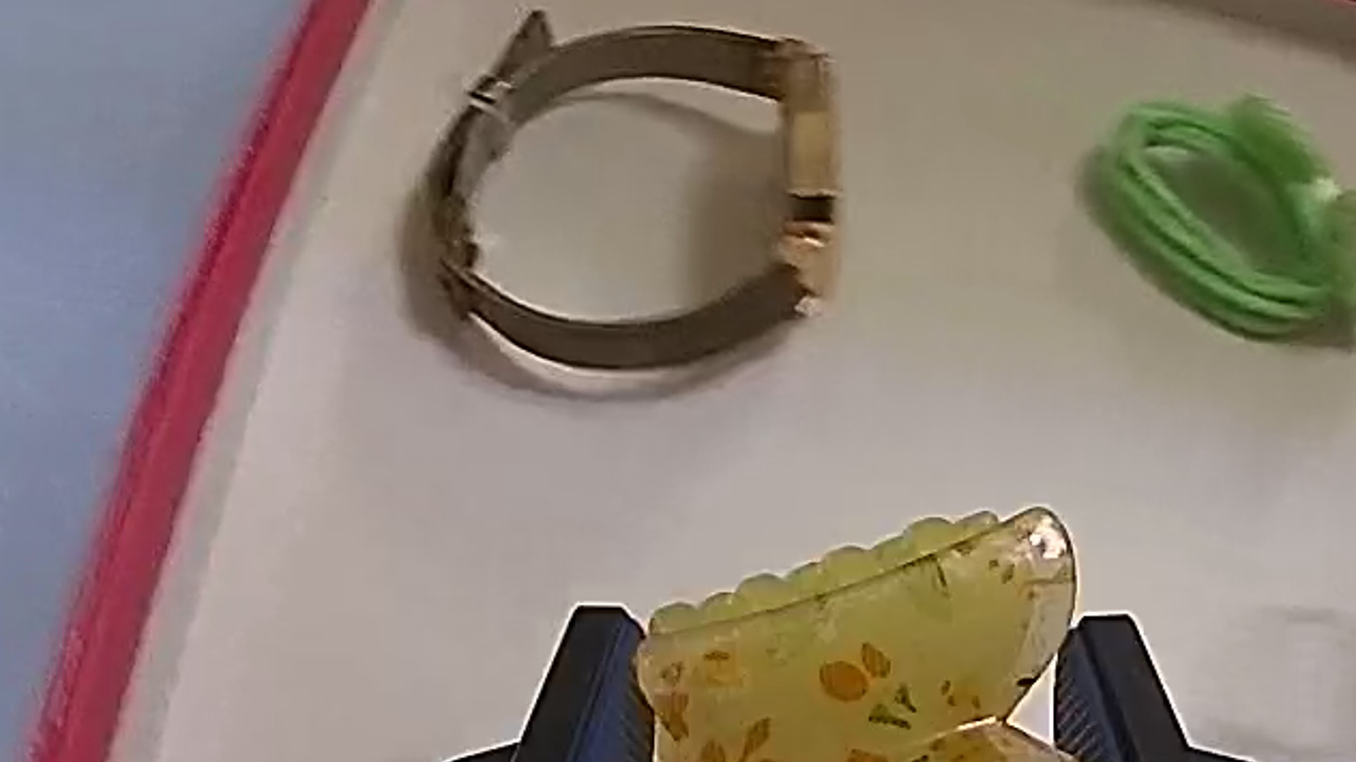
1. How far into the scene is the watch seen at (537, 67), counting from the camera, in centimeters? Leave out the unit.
19.7
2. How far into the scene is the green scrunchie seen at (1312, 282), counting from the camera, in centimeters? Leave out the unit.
21.1
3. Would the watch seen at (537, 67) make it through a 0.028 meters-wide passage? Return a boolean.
False
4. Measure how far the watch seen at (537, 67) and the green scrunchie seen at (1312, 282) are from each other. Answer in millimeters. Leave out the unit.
129
